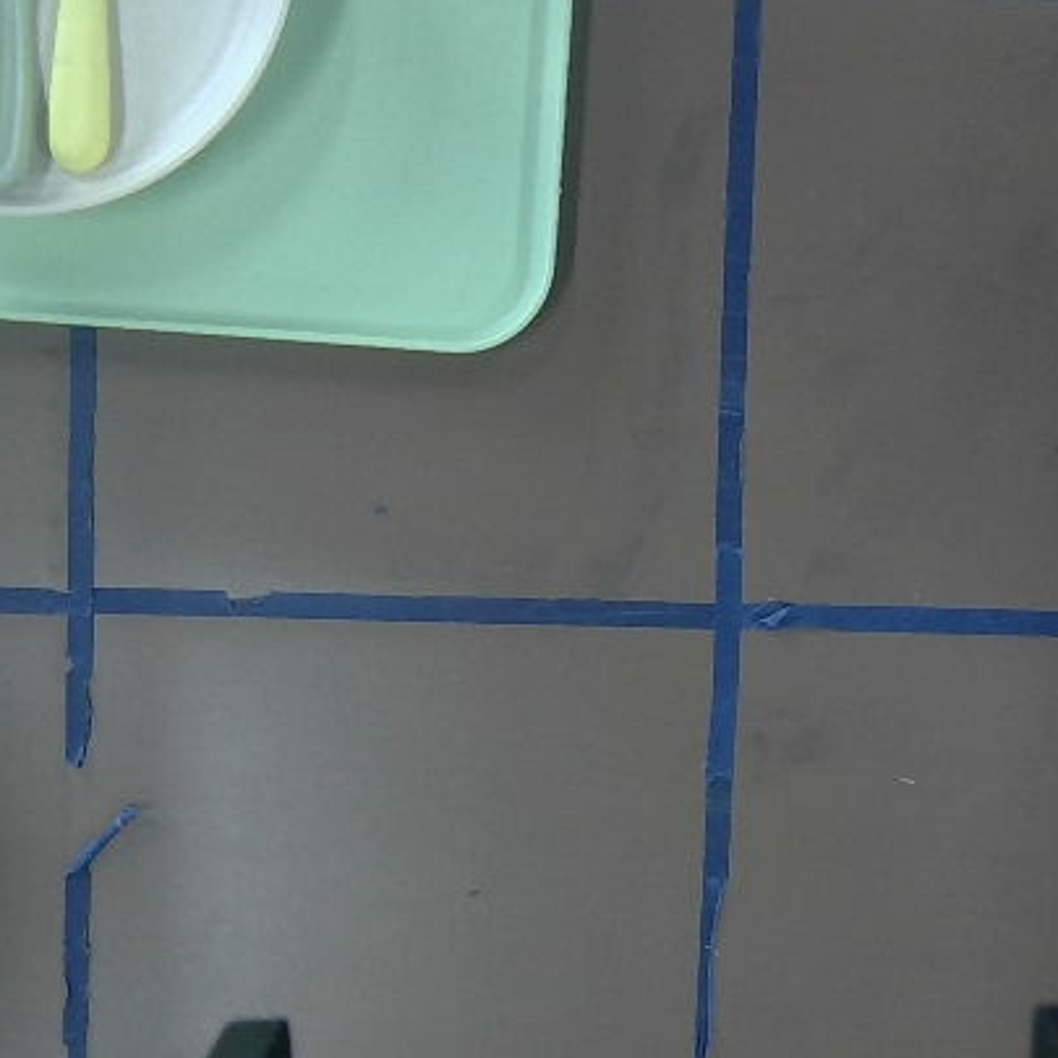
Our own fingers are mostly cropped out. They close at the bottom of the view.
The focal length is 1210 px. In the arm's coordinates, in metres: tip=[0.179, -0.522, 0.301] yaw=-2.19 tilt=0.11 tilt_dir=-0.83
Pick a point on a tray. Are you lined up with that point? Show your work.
Tray: pixel (377, 197)
Where the gripper would land: (585, 763)
Error right in the picture ≈ -0.073 m
Error up in the picture ≈ 0.213 m
Picture right, in the arm's axes = (cos(yaw), sin(yaw)) = (cos(-2.19), sin(-2.19)) = (-0.580, -0.814)
Picture up, in the arm's axes = (-sin(yaw), cos(yaw)) = (0.814, -0.580)
Move = error right * picture right + error up * picture up = -0.073 * (-0.580, -0.814) + 0.213 * (0.814, -0.580) = (0.216, -0.064) m
New position = tip + move = (0.179, -0.522) + (0.216, -0.064) = (0.395, -0.586) m
Distance to move = sqrt(0.216^2 + (-0.064)^2) = 0.225 m
Lined up (within 0.02 m)? 0.225 >= 0.02, so no
